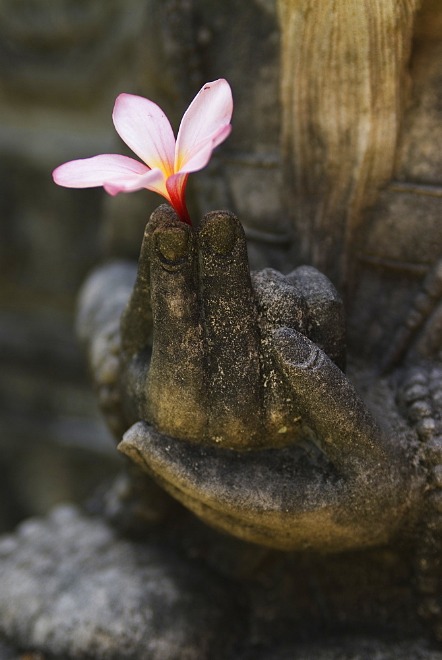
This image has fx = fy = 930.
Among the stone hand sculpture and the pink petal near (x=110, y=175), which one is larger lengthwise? the stone hand sculpture
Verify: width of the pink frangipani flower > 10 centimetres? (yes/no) no
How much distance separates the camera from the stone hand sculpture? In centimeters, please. 38.0 centimetres
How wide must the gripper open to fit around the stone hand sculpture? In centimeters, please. 10.5 centimetres
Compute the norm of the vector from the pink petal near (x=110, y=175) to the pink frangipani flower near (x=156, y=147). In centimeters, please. 2.4 centimetres
